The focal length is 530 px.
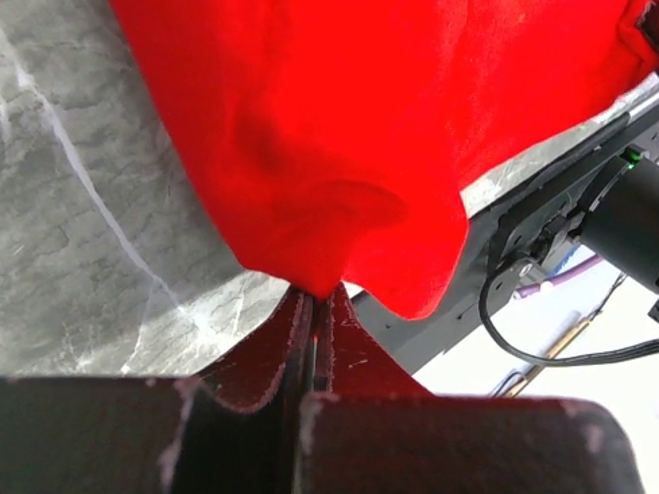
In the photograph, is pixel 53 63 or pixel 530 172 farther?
pixel 530 172

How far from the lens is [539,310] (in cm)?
48.9

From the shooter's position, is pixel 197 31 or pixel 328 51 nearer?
pixel 197 31

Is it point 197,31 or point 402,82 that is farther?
point 402,82

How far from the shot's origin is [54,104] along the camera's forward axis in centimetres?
8.9

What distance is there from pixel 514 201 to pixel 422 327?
80mm

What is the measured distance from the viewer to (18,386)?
0.114ft

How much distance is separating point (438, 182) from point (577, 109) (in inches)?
3.76

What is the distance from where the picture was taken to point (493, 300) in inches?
12.60

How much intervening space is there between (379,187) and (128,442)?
4.76 inches

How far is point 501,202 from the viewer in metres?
0.250

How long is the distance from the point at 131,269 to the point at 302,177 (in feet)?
0.152

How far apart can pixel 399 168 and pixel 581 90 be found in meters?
0.113

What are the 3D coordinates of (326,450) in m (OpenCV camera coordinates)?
(0.000, 0.012, 0.032)

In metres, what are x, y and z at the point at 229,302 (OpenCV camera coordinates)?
(-0.029, 0.016, 0.158)

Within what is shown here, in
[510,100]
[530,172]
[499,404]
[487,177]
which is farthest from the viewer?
[530,172]

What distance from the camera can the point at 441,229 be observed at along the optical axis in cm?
16.3

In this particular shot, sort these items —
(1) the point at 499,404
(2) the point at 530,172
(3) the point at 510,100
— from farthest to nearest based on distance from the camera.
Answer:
(2) the point at 530,172 > (3) the point at 510,100 > (1) the point at 499,404

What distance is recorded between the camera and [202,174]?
116 millimetres

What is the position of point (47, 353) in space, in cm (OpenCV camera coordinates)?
(-6.5, 2.5, 12.4)

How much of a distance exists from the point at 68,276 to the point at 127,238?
1.4cm

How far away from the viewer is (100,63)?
0.090m

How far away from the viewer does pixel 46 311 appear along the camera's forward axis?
0.116m
